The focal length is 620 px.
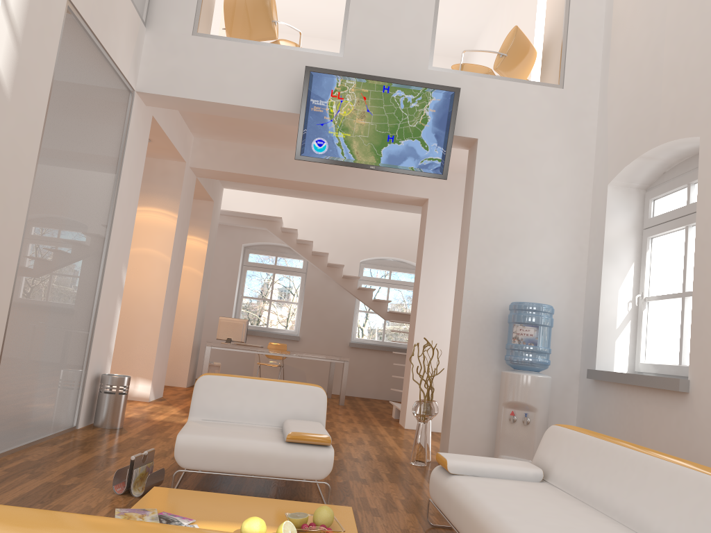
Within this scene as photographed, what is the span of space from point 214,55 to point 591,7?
364 centimetres

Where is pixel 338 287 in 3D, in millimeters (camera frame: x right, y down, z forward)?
(-328, 409, 11886)

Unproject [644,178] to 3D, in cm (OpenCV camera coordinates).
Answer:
(249, -75, 529)

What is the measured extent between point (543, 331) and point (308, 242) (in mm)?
6360

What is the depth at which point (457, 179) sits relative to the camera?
8205 mm

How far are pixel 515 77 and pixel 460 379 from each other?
9.47 ft

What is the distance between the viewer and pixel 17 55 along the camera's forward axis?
3.49m

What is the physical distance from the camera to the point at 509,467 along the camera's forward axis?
10.8ft

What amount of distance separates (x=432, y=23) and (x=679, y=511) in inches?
189

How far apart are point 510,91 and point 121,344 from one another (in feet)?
17.3

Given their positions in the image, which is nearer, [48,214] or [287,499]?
[287,499]

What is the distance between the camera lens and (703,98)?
4.16 m

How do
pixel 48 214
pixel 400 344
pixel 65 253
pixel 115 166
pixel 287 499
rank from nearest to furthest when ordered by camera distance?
1. pixel 287 499
2. pixel 48 214
3. pixel 65 253
4. pixel 115 166
5. pixel 400 344

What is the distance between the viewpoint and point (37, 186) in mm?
3960

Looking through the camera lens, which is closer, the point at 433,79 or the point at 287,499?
the point at 287,499

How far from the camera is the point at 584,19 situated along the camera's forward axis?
5938mm

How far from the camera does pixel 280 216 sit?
471 inches

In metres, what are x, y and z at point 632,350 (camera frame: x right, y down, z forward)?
(2.37, 0.72, 5.27)

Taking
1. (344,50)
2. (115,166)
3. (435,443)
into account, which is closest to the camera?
(115,166)

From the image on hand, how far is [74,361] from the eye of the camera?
4.96m

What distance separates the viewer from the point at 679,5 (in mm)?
4613

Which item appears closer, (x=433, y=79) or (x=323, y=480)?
(x=323, y=480)

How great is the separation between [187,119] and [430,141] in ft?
10.9
